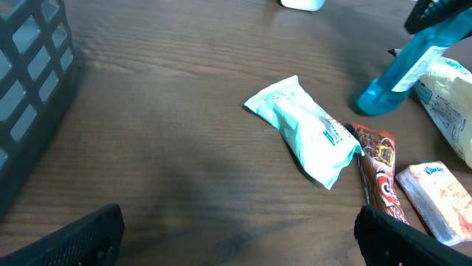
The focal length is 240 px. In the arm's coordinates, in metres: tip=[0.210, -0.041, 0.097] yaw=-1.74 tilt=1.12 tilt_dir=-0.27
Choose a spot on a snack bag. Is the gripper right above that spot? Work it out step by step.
Snack bag: pixel (325, 146)
Going straight down, the gripper lands at: (207, 263)
Error right in the picture ~ 0.102 m
Error up in the picture ~ 0.098 m
Picture right, in the arm's axes = (cos(yaw), sin(yaw)) = (cos(-1.74), sin(-1.74)) = (-0.168, -0.986)
Picture up, in the arm's axes = (-sin(yaw), cos(yaw)) = (0.986, -0.168)
Move = error right * picture right + error up * picture up = 0.102 * (-0.168, -0.986) + 0.098 * (0.986, -0.168) = (0.079, -0.117) m
Goal = tip + move = (0.210, -0.041) + (0.079, -0.117) = (0.289, -0.158) m
Distance to move = sqrt(0.079**2 + (-0.117)**2) = 0.141 m
Lined up (within 0.02 m)? 0.141 >= 0.02, so no
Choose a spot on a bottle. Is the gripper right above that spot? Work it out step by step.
Bottle: pixel (387, 91)
Going straight down, the gripper lands at: (207, 263)
Error right in the picture ~ 0.188 m
Error up in the picture ~ 0.172 m
Picture right, in the arm's axes = (cos(yaw), sin(yaw)) = (cos(-1.74), sin(-1.74)) = (-0.168, -0.986)
Picture up, in the arm's axes = (-sin(yaw), cos(yaw)) = (0.986, -0.168)
Move = error right * picture right + error up * picture up = 0.188 * (-0.168, -0.986) + 0.172 * (0.986, -0.168) = (0.138, -0.214) m
Goal = tip + move = (0.210, -0.041) + (0.138, -0.214) = (0.348, -0.255) m
Distance to move = sqrt(0.138**2 + (-0.214)**2) = 0.255 m
Lined up (within 0.02 m)? 0.255 >= 0.02, so no
